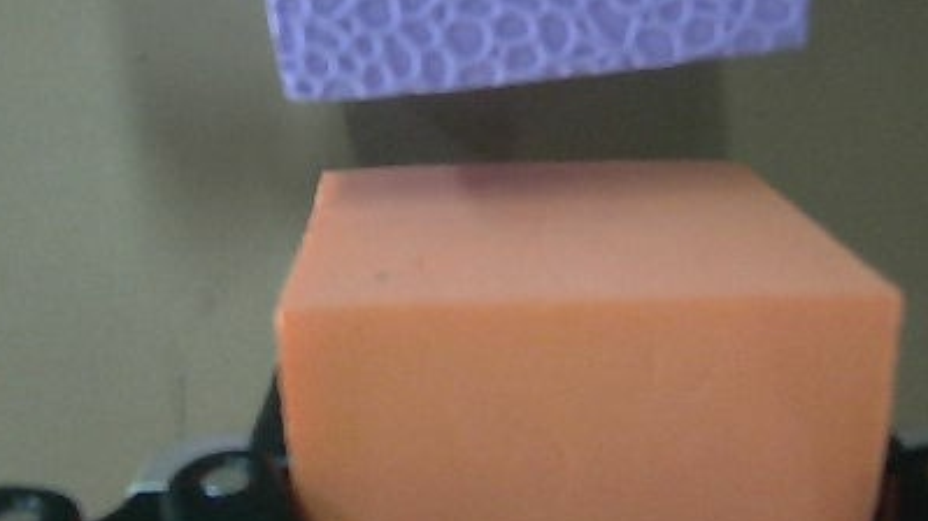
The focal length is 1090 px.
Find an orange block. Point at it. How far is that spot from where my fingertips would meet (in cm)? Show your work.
Where the fingertips would meet: pixel (551, 367), depth: about 15.9 cm
Orange block: pixel (589, 391), depth: about 11.3 cm
Forward = object depth - fingertip depth = 11.3 - 15.9 = -4.6 cm
Right of the fingertips: about 0.1 cm
Down from the fingertips: about -0.9 cm
Distance = sqrt(forward^2 + right^2 + down^2) = sqrt((-4.6)^2 + 0.1^2 + (-0.9)^2) = 4.7 cm
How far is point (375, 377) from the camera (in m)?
0.112
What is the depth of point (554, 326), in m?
0.111
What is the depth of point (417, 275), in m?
0.118
